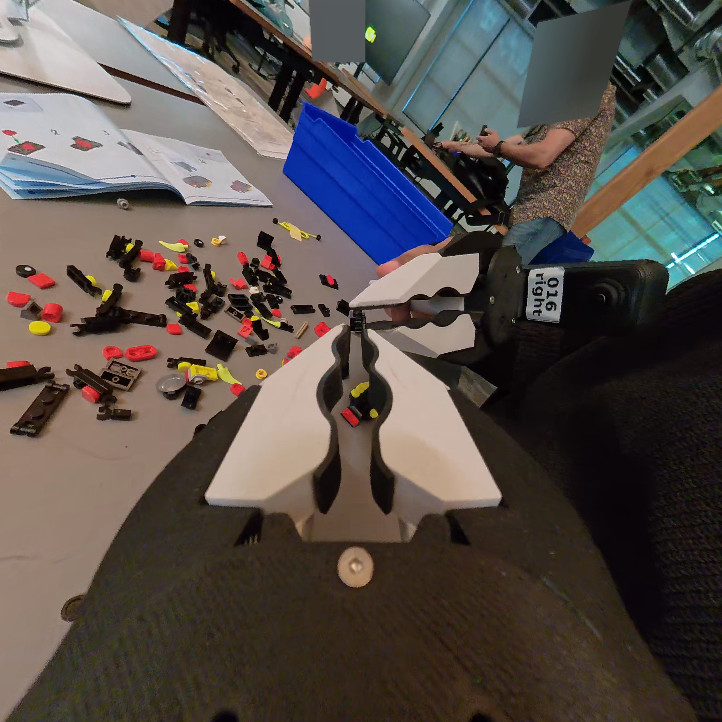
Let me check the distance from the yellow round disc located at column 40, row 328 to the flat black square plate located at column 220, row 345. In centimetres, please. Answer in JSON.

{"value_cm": 9.1}

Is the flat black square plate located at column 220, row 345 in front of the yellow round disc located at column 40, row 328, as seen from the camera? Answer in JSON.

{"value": false}

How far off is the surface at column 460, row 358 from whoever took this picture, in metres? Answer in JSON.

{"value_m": 0.210}

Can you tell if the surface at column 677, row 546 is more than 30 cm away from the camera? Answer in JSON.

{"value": false}

